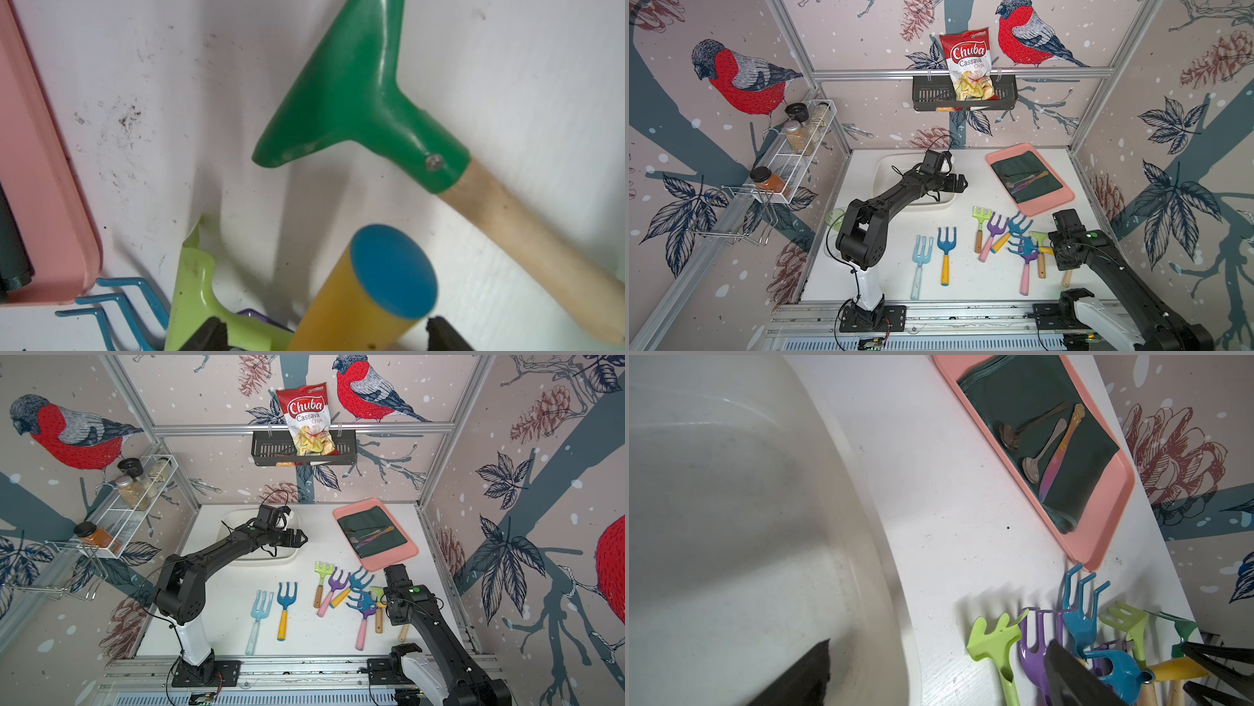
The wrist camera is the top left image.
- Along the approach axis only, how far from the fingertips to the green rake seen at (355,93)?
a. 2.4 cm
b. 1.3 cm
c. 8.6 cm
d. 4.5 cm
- a.
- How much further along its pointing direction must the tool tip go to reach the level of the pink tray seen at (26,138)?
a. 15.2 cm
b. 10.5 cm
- b.
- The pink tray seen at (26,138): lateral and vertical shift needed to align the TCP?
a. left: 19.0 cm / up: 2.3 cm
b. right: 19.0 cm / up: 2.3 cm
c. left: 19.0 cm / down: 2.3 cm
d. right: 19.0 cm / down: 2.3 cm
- a.
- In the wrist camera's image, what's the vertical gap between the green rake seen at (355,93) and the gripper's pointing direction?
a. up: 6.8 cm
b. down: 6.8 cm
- a.
